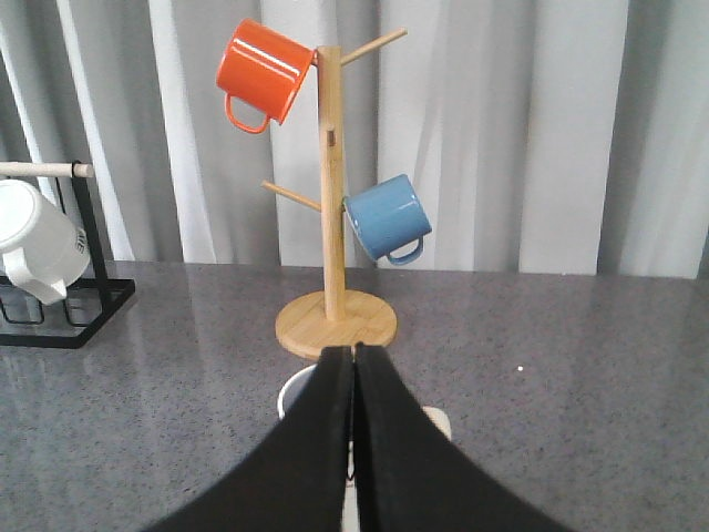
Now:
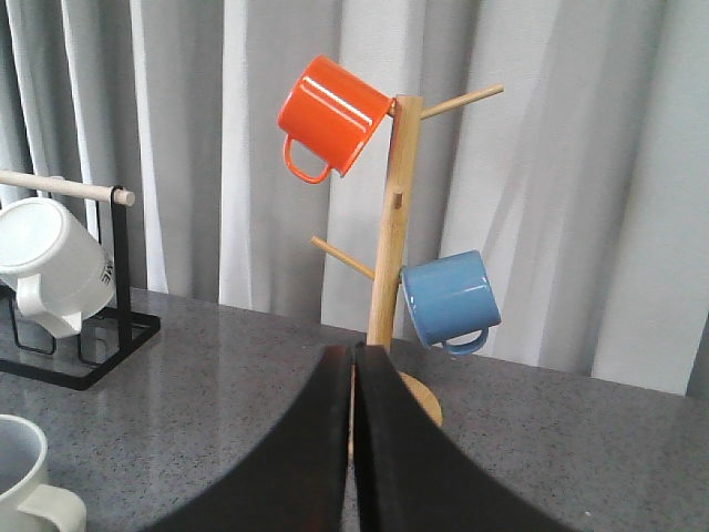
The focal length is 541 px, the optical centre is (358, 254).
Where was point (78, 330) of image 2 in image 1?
[64, 295]
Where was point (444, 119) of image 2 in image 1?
[364, 63]
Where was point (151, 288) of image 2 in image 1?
[117, 258]
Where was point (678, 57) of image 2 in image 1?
out of view
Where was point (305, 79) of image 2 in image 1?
[235, 41]
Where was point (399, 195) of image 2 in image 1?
[331, 133]
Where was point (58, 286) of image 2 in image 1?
[40, 257]
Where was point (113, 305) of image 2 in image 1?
[88, 274]
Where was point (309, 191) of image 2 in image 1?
[252, 144]
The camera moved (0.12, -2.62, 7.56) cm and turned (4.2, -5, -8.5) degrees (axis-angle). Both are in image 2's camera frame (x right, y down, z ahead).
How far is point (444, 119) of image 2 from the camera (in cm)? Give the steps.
Match in image 1: (364, 63)
Lens distortion: small
Without the rotation = (364, 63) rotated by (-4.2, 5, 8.5) degrees = (435, 112)
Disparity in x = 435 − 444 = -9 px, too small to triangulate
Depth by eye ≈ 56.3 cm
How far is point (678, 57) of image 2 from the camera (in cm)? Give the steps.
Match in image 1: out of view, so can't triangulate
Depth by eye ≈ 48.1 cm
